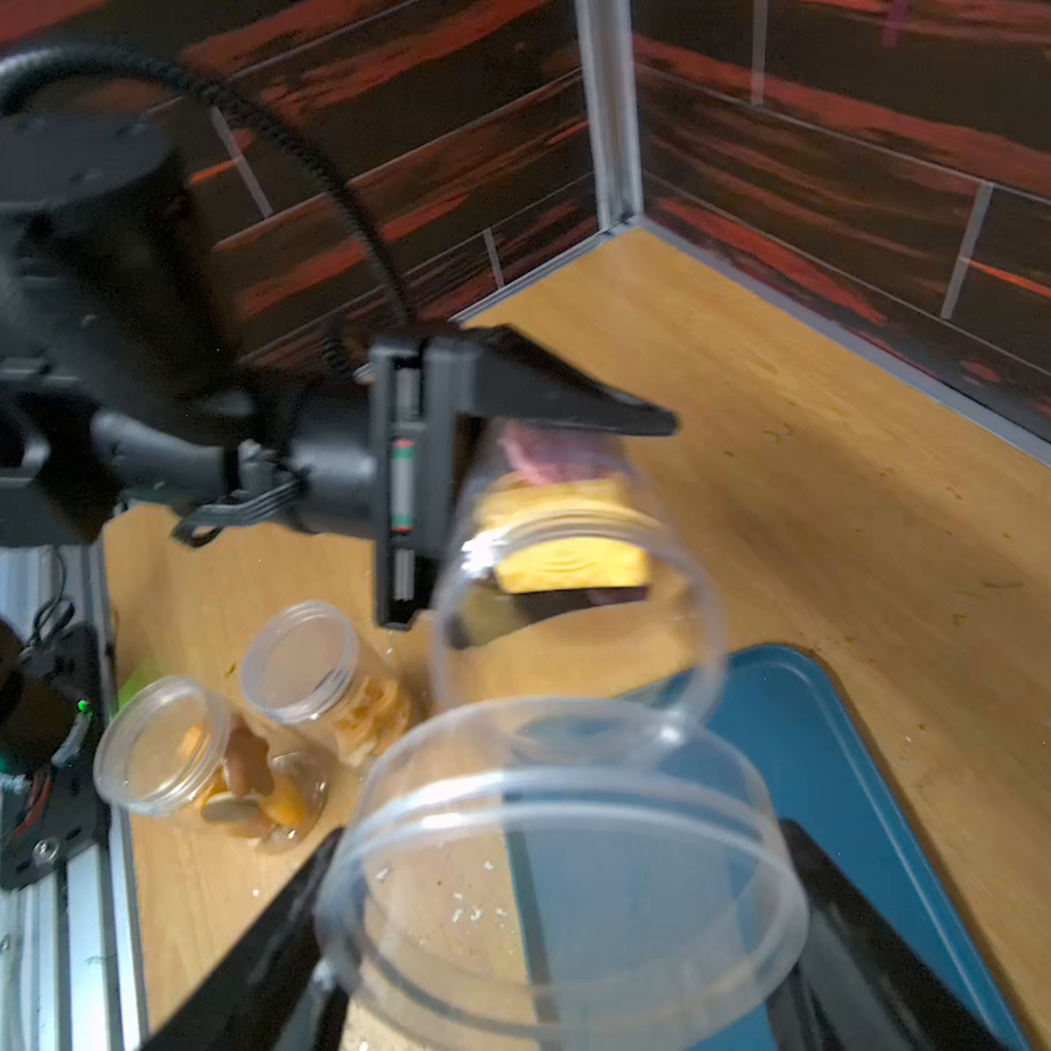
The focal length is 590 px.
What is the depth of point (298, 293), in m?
0.675
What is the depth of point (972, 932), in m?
0.301
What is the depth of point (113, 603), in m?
0.554
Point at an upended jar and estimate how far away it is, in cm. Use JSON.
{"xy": [208, 772], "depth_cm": 32.1}
